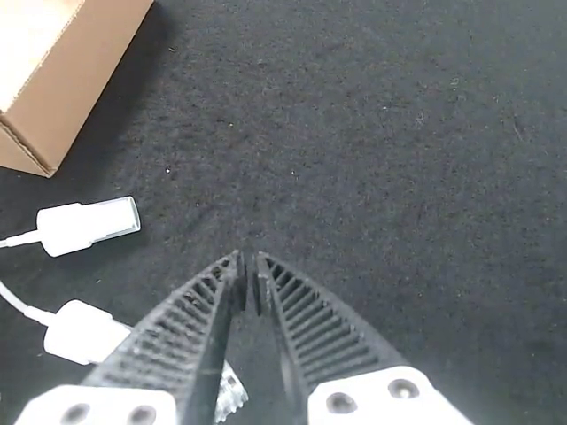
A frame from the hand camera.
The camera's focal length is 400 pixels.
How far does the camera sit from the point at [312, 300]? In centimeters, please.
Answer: around 11.1 centimeters
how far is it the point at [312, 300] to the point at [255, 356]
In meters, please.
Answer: around 0.115 meters
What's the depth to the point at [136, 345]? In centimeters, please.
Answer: around 9.6 centimeters
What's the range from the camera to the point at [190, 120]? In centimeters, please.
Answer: around 26.9 centimeters
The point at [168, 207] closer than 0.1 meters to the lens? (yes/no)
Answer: no
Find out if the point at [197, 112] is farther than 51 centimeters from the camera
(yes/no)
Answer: no
